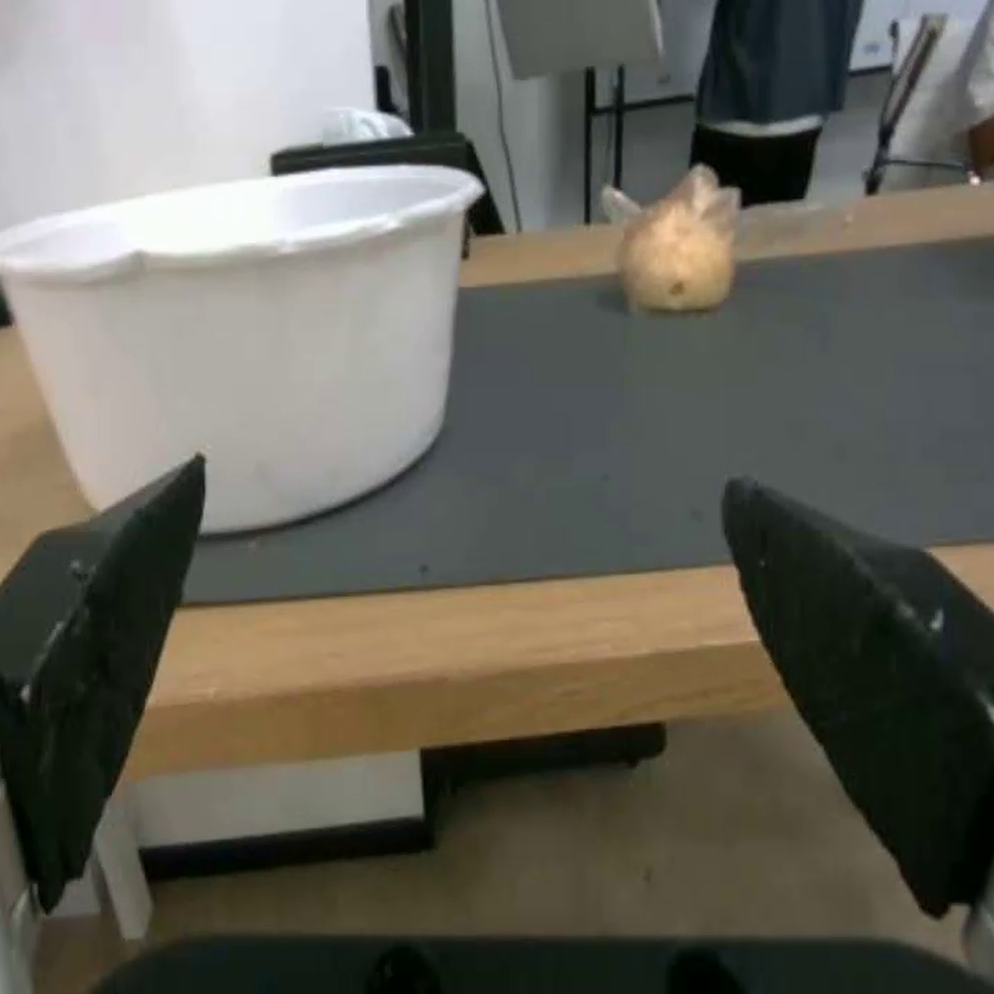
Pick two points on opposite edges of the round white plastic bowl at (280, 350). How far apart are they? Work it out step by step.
Real span ≈ 17.9 cm
Edge pixels: (39, 380), (452, 329)
Apparent span = √((452 − 39)² + (380 − 329)²) = 416 px
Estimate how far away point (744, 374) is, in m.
0.384
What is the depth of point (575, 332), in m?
0.476
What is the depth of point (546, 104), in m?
2.744
